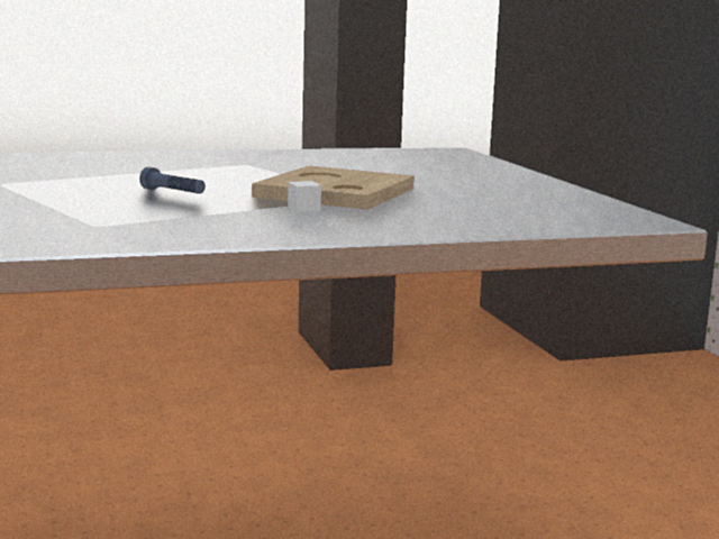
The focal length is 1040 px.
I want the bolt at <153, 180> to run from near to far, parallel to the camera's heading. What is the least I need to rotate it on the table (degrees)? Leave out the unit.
55
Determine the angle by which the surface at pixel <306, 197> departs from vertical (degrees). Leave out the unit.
0
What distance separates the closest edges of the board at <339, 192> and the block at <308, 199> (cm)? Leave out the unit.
1
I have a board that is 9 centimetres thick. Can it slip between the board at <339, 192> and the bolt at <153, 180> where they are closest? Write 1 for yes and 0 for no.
0
